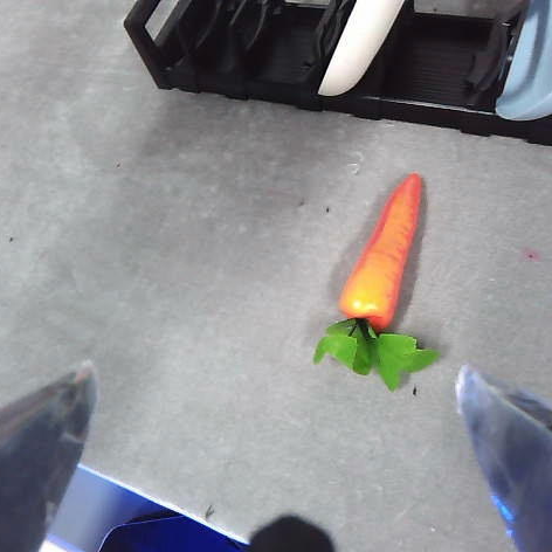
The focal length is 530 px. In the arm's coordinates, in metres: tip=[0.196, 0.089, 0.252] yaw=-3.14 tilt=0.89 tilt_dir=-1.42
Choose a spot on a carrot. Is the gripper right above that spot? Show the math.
Carrot: pixel (384, 252)
Going straight down, the gripper lands at: (343, 496)
Offset right in the picture ≈ 0.038 m
Offset up in the picture ≈ 0.158 m
Picture right, in the arm's axes = (cos(yaw), sin(yaw)) = (cos(-3.14), sin(-3.14)) = (-1.000, -0.002)
Picture up, in the arm's axes = (-sin(yaw), cos(yaw)) = (0.002, -1.000)
Move = offset right · picture right + offset up · picture up = 0.038 · (-1.000, -0.002) + 0.158 · (0.002, -1.000) = (-0.038, -0.158) m
New position = tip + move = (0.196, 0.089) + (-0.038, -0.158) = (0.158, -0.069) m
Distance to move = √((-0.038)² + (-0.158)²) = 0.163 m
Lined up (within 0.02 m)? 0.163 ≥ 0.02, so no
